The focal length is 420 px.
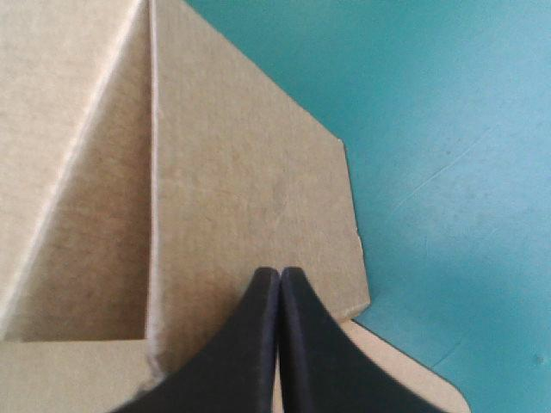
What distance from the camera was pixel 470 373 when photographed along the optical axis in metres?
0.225

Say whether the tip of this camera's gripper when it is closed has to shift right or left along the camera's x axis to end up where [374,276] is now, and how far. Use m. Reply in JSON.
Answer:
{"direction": "right", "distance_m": 0.057}

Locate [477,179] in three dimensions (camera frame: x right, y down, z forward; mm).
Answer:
(113, -4, 238)

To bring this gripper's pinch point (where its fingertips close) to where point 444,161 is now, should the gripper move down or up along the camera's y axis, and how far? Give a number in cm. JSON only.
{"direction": "up", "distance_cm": 4.7}

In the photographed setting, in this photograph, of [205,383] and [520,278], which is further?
[520,278]

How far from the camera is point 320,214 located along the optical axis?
204 mm

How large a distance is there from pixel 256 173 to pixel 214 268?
0.143 feet

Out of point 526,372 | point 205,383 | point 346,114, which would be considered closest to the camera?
point 205,383

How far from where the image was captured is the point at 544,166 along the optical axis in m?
0.226

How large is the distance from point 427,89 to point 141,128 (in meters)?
0.200

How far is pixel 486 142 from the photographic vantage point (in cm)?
24.0

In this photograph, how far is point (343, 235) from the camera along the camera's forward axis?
230 mm

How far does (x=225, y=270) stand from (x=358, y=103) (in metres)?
0.184

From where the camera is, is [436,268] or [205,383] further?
[436,268]

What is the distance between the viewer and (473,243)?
23.4 cm

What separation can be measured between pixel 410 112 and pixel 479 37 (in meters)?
0.057

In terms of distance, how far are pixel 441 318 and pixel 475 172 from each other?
0.273ft

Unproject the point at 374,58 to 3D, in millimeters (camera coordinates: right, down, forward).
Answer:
(65, -82, 275)

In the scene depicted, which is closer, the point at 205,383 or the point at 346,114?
the point at 205,383

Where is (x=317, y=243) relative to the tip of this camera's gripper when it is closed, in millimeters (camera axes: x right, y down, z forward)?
(18, -6, 69)

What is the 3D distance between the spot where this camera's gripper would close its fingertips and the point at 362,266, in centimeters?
14.0

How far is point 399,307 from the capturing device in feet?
0.799

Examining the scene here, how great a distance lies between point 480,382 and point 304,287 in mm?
172

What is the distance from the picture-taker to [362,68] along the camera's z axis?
0.909ft

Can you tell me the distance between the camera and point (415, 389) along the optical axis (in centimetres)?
23.4

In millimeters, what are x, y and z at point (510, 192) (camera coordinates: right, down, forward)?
(127, 3, 231)

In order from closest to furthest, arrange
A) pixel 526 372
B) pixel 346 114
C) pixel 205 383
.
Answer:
pixel 205 383
pixel 526 372
pixel 346 114
